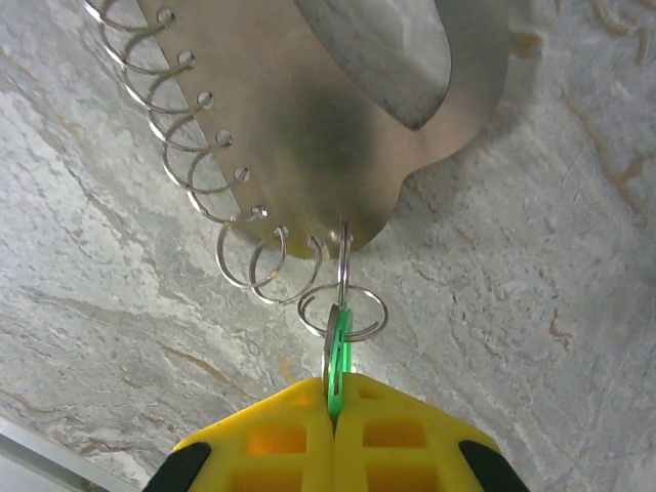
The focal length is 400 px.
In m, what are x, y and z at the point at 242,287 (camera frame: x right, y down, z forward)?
(-0.027, 0.013, 0.124)

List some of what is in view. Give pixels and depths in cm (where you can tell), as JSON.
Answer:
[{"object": "keyring", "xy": [342, 304]}, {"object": "key", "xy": [340, 354], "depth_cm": 8.1}, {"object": "worktop", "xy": [533, 256], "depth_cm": 11.8}, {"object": "metal plate", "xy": [338, 133], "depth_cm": 10.4}]

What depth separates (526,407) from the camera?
0.136 meters

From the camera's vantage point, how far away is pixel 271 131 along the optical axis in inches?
4.15

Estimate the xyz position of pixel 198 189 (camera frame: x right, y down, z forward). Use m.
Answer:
(-0.037, -0.016, 0.114)

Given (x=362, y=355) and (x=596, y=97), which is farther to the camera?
(x=362, y=355)

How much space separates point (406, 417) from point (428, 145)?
0.069 m

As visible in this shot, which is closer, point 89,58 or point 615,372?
point 89,58

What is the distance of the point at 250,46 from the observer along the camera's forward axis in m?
0.100

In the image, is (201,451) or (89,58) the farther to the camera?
(89,58)

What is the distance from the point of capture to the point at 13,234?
0.121 m

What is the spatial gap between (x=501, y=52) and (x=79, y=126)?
4.48 inches

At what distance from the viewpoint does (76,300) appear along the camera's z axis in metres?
0.128

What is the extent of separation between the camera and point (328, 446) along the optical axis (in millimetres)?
63

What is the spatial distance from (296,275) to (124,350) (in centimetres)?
6.5

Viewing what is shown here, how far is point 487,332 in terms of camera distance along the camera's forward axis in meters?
0.127

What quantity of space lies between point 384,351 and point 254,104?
0.277 feet

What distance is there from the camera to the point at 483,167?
0.360 feet
